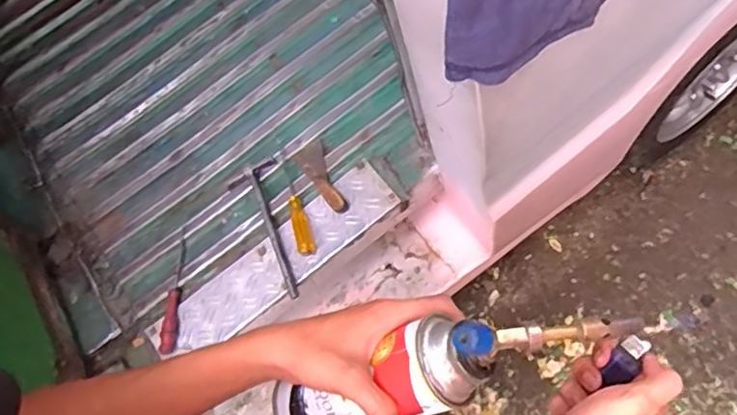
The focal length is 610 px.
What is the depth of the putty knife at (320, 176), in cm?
105.8
